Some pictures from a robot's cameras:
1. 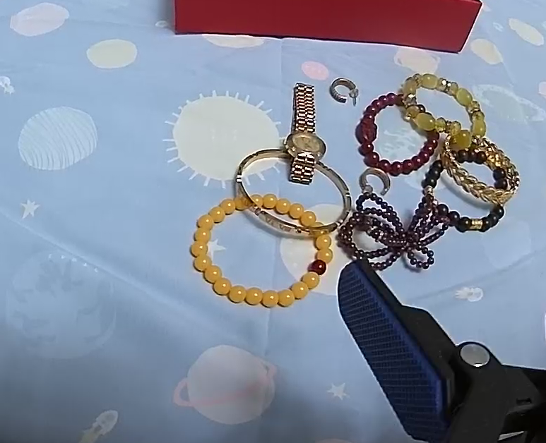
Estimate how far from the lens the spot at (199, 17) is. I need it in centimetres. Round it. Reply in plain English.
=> Looks like 27 cm.
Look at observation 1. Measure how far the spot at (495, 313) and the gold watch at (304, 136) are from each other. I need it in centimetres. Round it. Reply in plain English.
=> About 15 cm apart.
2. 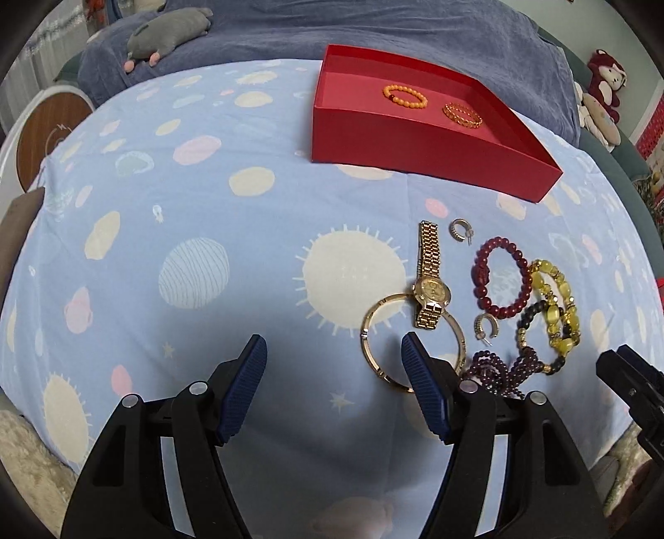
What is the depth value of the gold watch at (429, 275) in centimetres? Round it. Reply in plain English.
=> Approximately 14 cm.
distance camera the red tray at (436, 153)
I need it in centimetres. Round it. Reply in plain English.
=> Roughly 17 cm from the viewpoint.
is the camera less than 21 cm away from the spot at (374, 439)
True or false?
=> true
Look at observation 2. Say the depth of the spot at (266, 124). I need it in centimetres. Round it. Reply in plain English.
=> It's 21 cm away.
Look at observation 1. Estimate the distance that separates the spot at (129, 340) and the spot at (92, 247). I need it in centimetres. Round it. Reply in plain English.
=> Around 5 cm, point to point.
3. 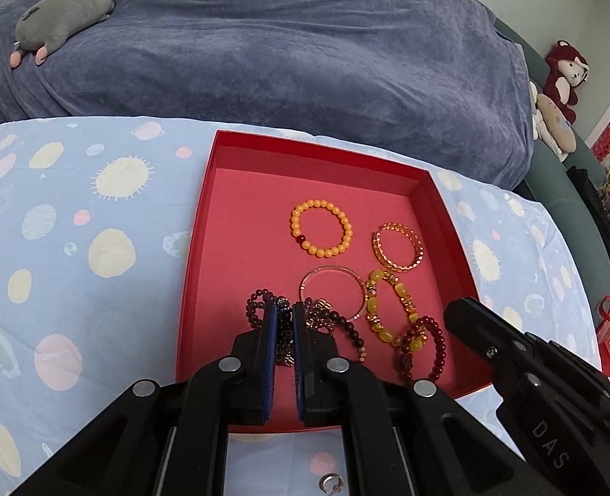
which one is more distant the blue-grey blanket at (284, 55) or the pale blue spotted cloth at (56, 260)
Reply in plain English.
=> I think the blue-grey blanket.
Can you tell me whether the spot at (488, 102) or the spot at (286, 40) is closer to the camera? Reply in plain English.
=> The spot at (286, 40) is in front.
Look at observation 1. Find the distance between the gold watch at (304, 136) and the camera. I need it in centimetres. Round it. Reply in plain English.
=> I'd estimate 24 cm.
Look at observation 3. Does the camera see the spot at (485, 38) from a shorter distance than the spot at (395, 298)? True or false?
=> false
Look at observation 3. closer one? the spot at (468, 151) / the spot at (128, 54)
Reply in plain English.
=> It looks like the spot at (128, 54) is nearer.
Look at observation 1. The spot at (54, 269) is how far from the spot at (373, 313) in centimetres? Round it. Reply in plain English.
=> Estimated: 15 cm.
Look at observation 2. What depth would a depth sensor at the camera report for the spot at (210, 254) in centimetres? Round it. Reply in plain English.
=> I'd say 14 cm.
